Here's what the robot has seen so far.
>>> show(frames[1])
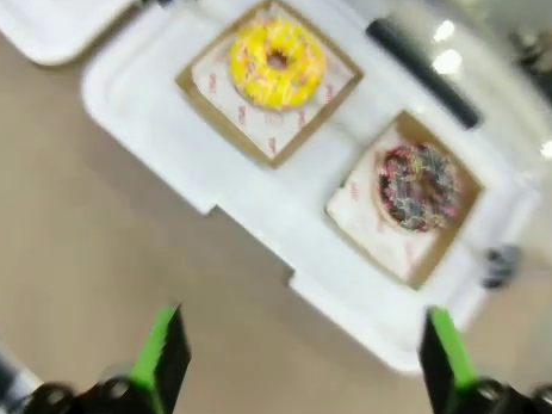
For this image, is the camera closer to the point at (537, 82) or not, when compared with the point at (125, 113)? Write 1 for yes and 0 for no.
0
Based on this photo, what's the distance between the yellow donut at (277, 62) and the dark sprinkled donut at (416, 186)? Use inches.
Taking depth into account, the yellow donut at (277, 62) and the dark sprinkled donut at (416, 186) are 7.2 inches apart.
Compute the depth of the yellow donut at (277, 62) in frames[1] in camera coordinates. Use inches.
From the look of it, the yellow donut at (277, 62) in frames[1] is 15.8 inches from the camera.
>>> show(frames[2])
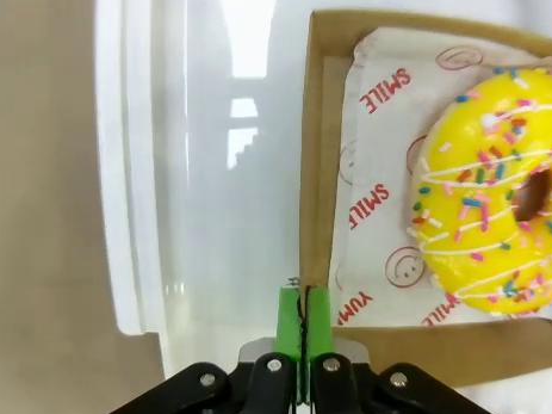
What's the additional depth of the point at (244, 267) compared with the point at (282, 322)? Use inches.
Along the depth axis, the point at (244, 267) lies beyond the point at (282, 322) by 1.4 inches.
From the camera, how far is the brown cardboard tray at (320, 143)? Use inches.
From the viewpoint of this photo, the brown cardboard tray at (320, 143) is 6.1 inches away.
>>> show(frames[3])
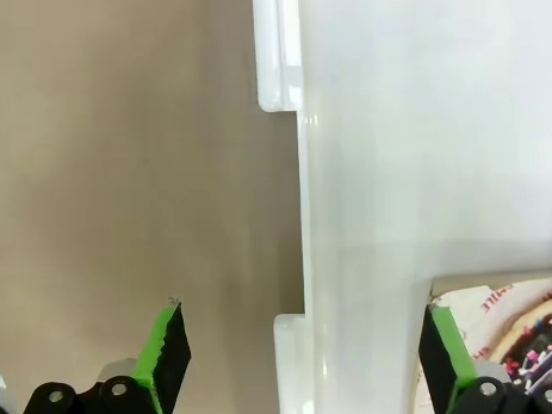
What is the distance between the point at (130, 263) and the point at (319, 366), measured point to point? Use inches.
The segment joining the point at (130, 263) and the point at (319, 366) has a length of 4.7 inches.
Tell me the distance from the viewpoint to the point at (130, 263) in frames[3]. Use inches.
The camera sees the point at (130, 263) in frames[3] at a depth of 9.3 inches.
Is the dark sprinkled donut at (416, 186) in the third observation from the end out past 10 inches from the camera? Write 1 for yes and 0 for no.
1
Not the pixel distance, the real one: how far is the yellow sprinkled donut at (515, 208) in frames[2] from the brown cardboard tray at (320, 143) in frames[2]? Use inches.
The 3D distance between the yellow sprinkled donut at (515, 208) in frames[2] and the brown cardboard tray at (320, 143) in frames[2] comes to 3.0 inches.
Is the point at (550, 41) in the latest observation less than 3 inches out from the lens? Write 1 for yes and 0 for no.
0
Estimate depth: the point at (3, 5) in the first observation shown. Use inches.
The point at (3, 5) in the first observation shown appears at a camera distance of 14.7 inches.
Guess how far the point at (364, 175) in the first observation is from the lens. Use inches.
The camera's distance to the point at (364, 175) in the first observation comes out to 16.5 inches.
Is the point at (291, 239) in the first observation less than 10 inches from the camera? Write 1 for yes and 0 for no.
0
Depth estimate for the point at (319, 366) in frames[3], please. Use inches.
The z-distance from the camera to the point at (319, 366) in frames[3] is 8.9 inches.
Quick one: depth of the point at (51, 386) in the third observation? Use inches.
The camera is separated from the point at (51, 386) in the third observation by 4.0 inches.
